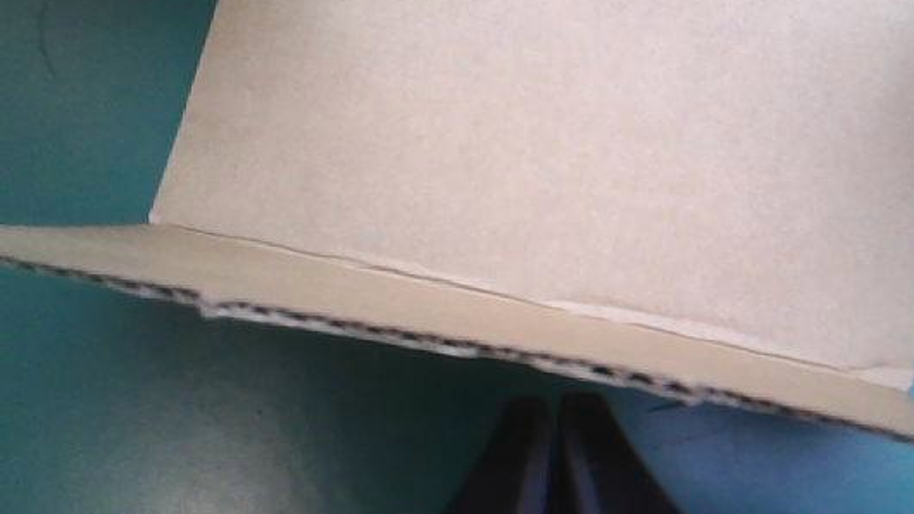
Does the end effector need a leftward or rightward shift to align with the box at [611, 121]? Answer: right
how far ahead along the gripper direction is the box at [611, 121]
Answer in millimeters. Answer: ~98 millimeters
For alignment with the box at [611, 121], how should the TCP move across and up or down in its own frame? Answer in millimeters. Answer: right: 15 millimeters, then up: 26 millimeters
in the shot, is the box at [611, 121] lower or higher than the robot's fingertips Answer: higher
